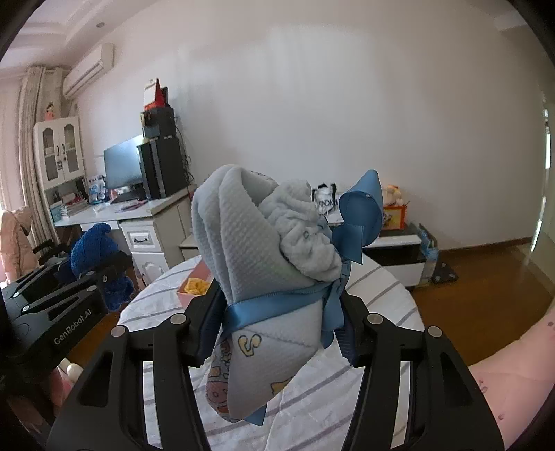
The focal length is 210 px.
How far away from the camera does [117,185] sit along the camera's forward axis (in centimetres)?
153.9

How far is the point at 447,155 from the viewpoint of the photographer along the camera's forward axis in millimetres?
1216

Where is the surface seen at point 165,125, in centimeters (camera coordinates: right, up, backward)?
(-76.2, 68.4, -123.0)

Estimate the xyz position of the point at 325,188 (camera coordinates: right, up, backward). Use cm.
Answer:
(32.4, 23.5, -134.9)

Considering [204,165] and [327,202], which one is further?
[204,165]

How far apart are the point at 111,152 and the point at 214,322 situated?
82.80 inches

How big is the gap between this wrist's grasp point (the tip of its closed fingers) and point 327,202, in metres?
1.281

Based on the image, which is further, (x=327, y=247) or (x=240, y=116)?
(x=240, y=116)

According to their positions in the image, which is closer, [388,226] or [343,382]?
[343,382]

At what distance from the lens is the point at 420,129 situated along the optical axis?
1.194 m

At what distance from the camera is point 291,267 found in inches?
3.03

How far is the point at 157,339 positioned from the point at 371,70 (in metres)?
1.681

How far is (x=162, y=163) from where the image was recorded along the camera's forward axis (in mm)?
1220

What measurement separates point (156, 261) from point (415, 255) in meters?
1.681

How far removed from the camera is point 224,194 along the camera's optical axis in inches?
2.89

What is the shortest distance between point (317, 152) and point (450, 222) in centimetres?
133.2

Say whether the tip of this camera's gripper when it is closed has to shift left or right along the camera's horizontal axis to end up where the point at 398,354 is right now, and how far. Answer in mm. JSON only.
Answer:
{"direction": "right", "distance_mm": 39}

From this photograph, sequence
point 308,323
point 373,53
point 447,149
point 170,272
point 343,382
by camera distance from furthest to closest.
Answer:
point 447,149 → point 373,53 → point 170,272 → point 343,382 → point 308,323

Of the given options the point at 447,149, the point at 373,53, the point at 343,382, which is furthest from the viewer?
the point at 447,149

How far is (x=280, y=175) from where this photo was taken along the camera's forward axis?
1.478m

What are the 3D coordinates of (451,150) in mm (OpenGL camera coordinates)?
(1401, 586, -1194)

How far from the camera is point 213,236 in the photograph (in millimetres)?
76

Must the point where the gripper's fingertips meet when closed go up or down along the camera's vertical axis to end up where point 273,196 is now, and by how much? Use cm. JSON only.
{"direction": "up", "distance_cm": 4.8}

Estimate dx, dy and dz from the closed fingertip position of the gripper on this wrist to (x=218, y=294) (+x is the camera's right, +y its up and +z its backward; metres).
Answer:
(-0.027, 0.005, 0.039)

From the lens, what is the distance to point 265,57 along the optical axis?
3.809 feet

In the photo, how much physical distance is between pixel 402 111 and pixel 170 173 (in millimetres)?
1693

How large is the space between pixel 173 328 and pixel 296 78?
1543 millimetres
